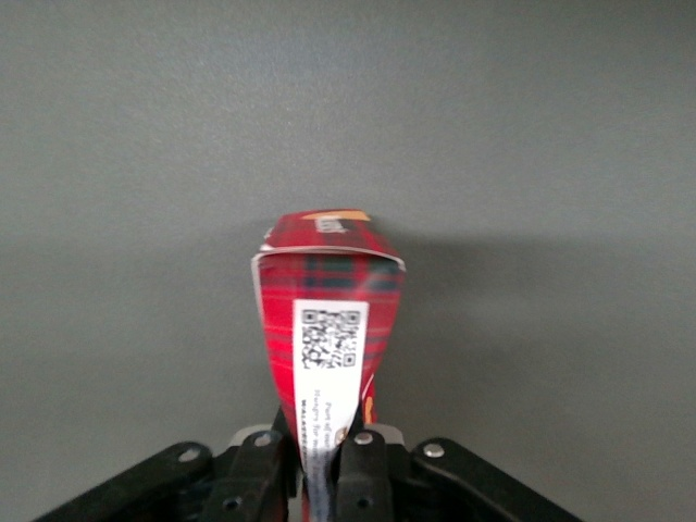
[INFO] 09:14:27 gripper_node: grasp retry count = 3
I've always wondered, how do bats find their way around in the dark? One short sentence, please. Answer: Many bats use echolocation, making high-pitched calls and listening for the echoes.
How far into the scene is the red cookie box at pixel (327, 325), counting from the camera? Give it in cm. A rough figure will do. Use a full sentence. Answer: Measured from the camera, the red cookie box at pixel (327, 325) is 12 cm away.
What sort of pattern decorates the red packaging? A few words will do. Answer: A tartan plaid pattern
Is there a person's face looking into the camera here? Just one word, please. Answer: No
Compare point (126, 59) with point (335, 459): which one is closer to the camera? Use a full sentence. Answer: Depth-wise, of point (126, 59) and point (335, 459), the nearer is point (335, 459).
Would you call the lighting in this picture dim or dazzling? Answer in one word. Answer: Dim
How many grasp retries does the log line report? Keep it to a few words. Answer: 3 retries
